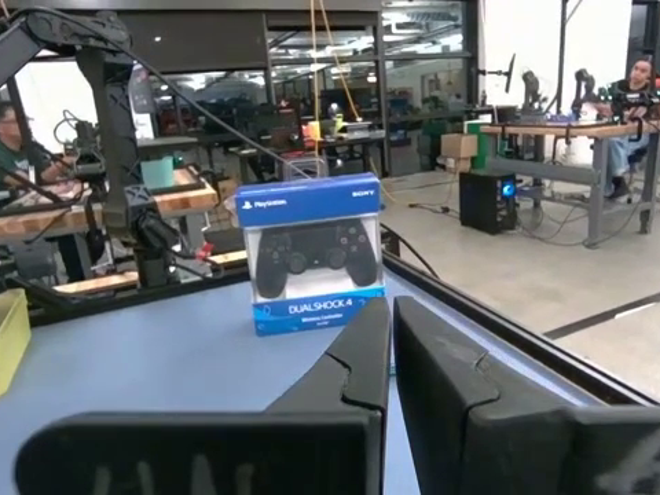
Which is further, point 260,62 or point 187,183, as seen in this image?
point 260,62

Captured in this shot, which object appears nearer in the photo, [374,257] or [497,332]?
[497,332]

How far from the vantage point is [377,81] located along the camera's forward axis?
488.8cm

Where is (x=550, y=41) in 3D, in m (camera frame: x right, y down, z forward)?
(1.983, -1.845, 3.830)

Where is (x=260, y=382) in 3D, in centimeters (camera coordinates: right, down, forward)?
(-7.1, 14.1, 46.9)

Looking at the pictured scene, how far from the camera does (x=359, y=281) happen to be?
22.45 inches

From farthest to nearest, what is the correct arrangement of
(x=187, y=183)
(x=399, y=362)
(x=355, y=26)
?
(x=355, y=26) → (x=187, y=183) → (x=399, y=362)

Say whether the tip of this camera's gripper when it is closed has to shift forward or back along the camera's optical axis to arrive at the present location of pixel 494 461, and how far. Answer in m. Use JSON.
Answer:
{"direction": "back", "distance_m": 0.058}

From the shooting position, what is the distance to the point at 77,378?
52.0 cm

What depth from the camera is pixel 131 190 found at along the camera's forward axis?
0.67m

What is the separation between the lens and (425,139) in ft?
17.52

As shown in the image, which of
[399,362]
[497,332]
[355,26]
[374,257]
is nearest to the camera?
[399,362]

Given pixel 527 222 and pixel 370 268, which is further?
pixel 527 222

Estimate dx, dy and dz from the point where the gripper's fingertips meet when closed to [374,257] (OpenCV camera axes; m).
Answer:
(0.040, -0.005, 0.455)

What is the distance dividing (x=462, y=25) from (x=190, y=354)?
5.56 m

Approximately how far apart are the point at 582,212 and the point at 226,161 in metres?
3.17

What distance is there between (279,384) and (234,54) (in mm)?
4457

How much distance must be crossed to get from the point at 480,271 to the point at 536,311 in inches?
23.96

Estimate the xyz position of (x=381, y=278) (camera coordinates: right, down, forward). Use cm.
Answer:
(6.8, 4.0, 57.4)

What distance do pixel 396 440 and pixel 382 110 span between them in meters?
4.90

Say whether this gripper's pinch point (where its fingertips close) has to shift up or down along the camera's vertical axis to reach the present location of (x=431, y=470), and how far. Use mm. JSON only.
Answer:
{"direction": "down", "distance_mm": 21}

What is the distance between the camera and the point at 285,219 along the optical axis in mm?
528

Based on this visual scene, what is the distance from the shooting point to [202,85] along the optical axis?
430.2 centimetres

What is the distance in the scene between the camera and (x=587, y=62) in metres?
3.71

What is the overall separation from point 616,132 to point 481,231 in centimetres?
116.5

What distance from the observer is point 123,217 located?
2.176ft

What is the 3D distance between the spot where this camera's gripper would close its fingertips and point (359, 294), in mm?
457
